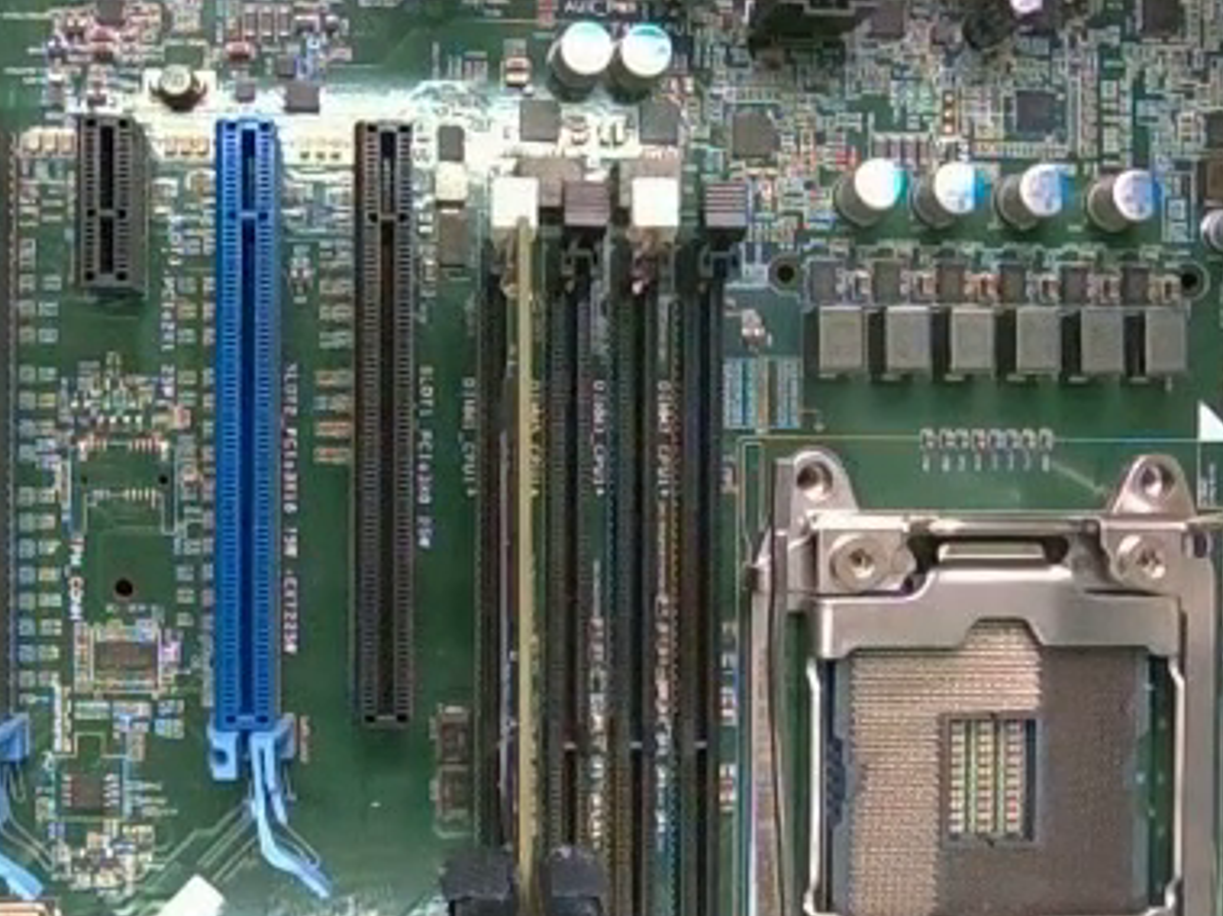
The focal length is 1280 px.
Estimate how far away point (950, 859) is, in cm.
19.9
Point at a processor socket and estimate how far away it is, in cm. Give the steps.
Location: (982, 688)
Edges: (753, 770), (1214, 770)
Size in pixels = 1214 - 753 = 461 px
True size: about 7.6 cm
Depth = focal length * true size / size in pixels = 1280 * 7.6 / 461 = 21.1 cm
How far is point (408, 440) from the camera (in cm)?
19.6
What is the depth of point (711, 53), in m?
0.200
